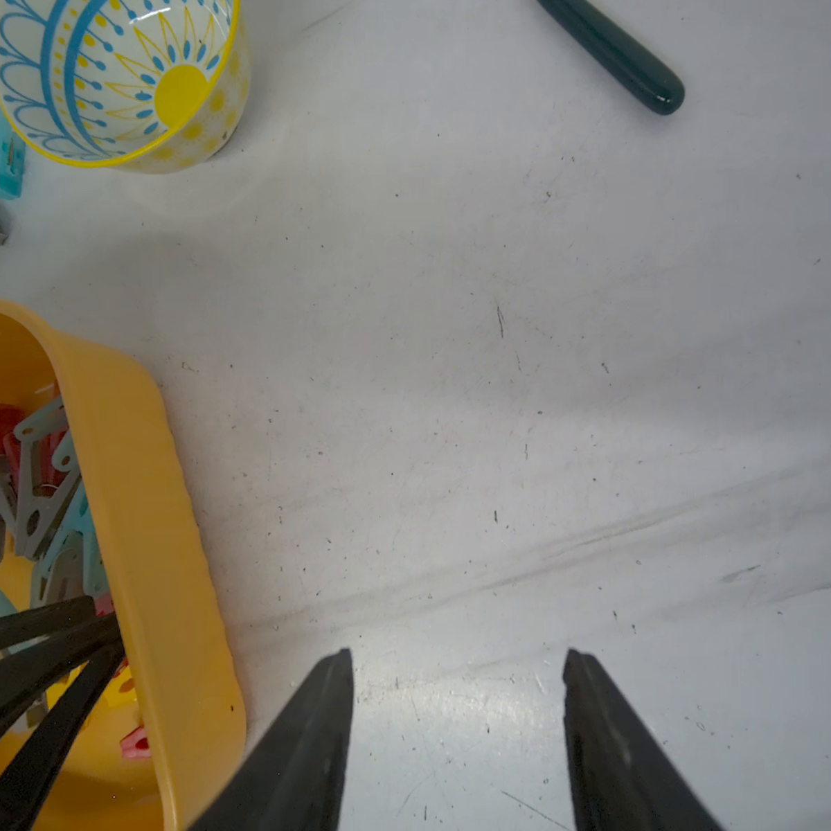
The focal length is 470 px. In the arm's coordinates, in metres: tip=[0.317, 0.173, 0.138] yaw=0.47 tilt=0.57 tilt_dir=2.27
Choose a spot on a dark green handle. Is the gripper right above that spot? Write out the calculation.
Dark green handle: pixel (648, 79)
Spot straight below the gripper: (502, 558)
Gap right in the image ≈ 0.065 m
Gap up in the image ≈ 0.199 m
Image right, in the arm's axes = (cos(yaw), sin(yaw)) = (cos(0.47), sin(0.47)) = (0.892, 0.453)
Image up, in the arm's axes = (-sin(yaw), cos(yaw)) = (-0.453, 0.892)
Move = gap right × image right + gap up × image up = 0.065 × (0.892, 0.453) + 0.199 × (-0.453, 0.892) = (-0.032, 0.207) m
Goal = tip + move = (0.317, 0.173) + (-0.032, 0.207) = (0.285, 0.380) m
Distance to move = √((-0.032)² + 0.207²) = 0.209 m
Lined up (within 0.02 m)? 0.209 ≥ 0.02, so no
